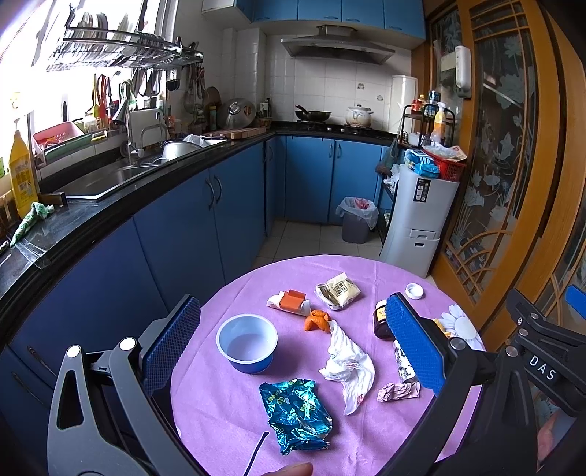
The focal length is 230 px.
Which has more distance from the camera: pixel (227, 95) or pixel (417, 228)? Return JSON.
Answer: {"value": "pixel (227, 95)"}
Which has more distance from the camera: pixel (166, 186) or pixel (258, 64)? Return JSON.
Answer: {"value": "pixel (258, 64)"}
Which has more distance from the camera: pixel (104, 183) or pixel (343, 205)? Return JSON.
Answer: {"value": "pixel (343, 205)"}
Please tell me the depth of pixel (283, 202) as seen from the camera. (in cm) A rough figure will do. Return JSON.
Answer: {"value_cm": 189}
